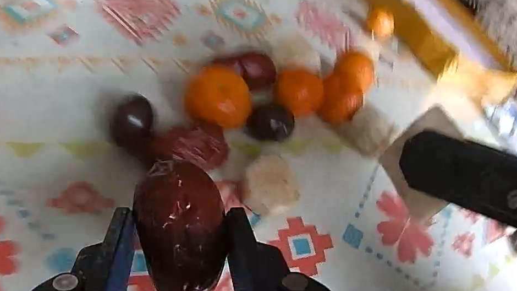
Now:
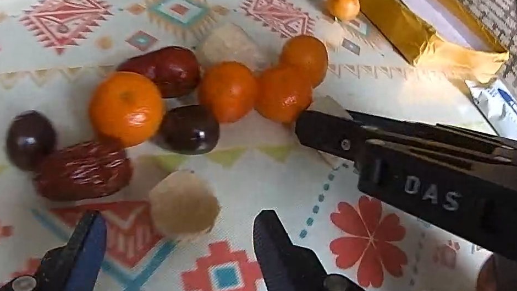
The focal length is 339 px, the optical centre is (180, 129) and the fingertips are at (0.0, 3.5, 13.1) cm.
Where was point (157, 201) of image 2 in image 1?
[252, 179]
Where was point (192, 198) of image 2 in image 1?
[280, 178]
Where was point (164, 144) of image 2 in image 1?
[248, 133]
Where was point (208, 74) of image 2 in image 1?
[281, 76]
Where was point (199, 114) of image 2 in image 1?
[280, 109]
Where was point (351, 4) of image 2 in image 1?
[387, 22]
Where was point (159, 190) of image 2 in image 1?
[254, 169]
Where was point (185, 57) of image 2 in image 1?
[262, 58]
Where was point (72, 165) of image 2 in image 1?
[180, 144]
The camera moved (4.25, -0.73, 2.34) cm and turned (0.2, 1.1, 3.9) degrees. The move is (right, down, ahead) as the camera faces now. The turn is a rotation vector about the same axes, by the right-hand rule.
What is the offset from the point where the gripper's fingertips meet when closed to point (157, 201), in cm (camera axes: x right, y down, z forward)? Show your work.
Match in image 1: (252, 179)
Lens distortion: small
With the camera's turn undone = (252, 179) rotated by (-0.2, -1.1, -3.9) degrees = (249, 175)
Disparity in x = 249 - 157 = 92 px
Pixels from centre = 249 - 180 = 69 px
Depth = (focal length × move right - pixels from centre × move ahead) / disparity = (339 × 4.25 - 69 × 2.34) / 92 = (1440.75 - 161.46) / 92 = 1279.29 / 92 = 13.9 cm
Right of the camera = (x - centre x) × depth / focal length = (157 - 180) × 13.9 / 339 = -0.9 cm
Down from the camera = (y - centre y) × depth / focal length = (201 - 129) × 13.9 / 339 = 3.0 cm
Offset = (right, down, depth) - fingertips = (-0.9, 3.0, 13.9) - (0.0, 3.5, 13.1) = (-0.9, -0.5, 0.8) cm
Is that point where the fingertips would close? maybe
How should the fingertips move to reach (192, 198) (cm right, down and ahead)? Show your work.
Match in image 1: (280, 178)
Lens distortion: small
With the camera's turn undone = (280, 178) rotated by (-0.2, -1.1, -3.9) degrees = (276, 172)
Disparity in x = 276 - 192 = 84 px
Pixels from centre = 276 - 180 = 96 px
Depth = (focal length × move right - pixels from centre × move ahead) / disparity = (339 × 4.25 - 96 × 2.34) / 84 = (1440.75 - 224.64) / 84 = 1216.11 / 84 = 14.5 cm
Right of the camera = (x - centre x) × depth / focal length = (192 - 180) × 14.5 / 339 = 0.5 cm
Down from the camera = (y - centre y) × depth / focal length = (198 - 129) × 14.5 / 339 = 3.0 cm
Offset = (right, down, depth) - fingertips = (0.5, 3.0, 14.5) - (0.0, 3.5, 13.1) = (0.5, -0.5, 1.4) cm
Is that point where the fingertips would close? no
